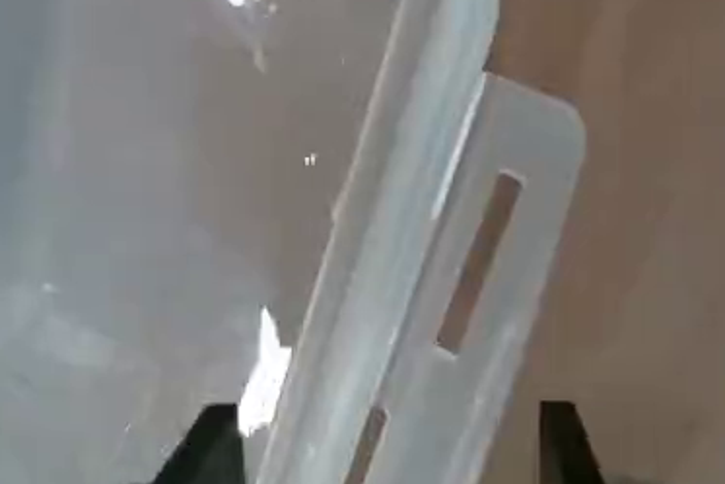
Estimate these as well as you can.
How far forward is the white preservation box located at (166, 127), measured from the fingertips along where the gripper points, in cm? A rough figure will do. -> 11 centimeters
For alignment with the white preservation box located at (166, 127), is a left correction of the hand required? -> yes
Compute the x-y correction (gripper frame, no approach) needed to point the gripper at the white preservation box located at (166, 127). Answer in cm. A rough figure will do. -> left 9 centimeters, then up 5 centimeters
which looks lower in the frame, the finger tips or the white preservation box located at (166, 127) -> the finger tips
